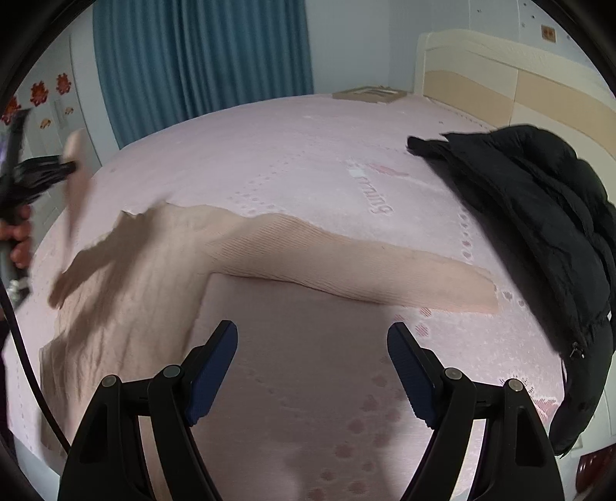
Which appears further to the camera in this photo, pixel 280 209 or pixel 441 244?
pixel 280 209

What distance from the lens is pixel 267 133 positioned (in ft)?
2.219

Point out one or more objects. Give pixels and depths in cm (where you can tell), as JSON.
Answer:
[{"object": "black jacket", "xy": [539, 216]}, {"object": "beige sweater", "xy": [131, 278], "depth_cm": 28.9}, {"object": "headboard", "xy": [501, 77]}]

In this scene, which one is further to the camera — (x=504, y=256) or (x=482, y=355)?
(x=504, y=256)

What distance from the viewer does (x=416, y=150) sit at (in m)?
0.506

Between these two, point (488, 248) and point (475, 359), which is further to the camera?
point (488, 248)

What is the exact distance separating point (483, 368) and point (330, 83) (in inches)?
88.03

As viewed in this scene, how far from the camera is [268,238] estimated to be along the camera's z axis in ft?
1.038

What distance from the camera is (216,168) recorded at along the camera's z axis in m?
0.530

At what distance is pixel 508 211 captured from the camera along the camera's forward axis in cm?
24.2

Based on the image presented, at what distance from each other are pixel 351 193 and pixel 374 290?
8.11 inches

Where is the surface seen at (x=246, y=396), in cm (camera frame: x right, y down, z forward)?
(-6.1, 12.5, 19.2)

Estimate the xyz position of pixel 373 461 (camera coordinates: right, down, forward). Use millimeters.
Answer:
(51, 166, 142)

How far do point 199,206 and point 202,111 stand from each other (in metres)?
1.777

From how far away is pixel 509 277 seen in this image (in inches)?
10.04

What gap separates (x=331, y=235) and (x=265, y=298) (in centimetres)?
12.5

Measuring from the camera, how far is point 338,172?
46.1cm

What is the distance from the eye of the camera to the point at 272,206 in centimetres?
39.3
